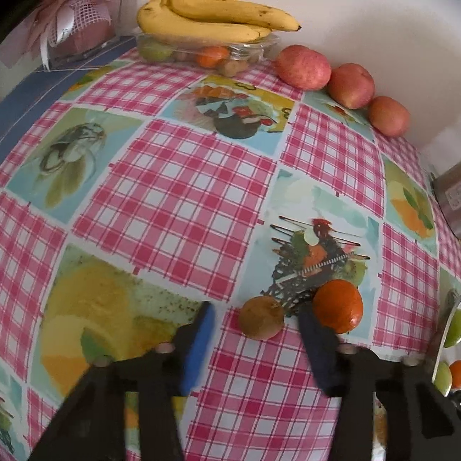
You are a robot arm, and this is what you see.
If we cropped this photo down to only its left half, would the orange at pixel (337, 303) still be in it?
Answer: no
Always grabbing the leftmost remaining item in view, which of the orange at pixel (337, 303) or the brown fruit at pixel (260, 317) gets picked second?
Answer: the orange
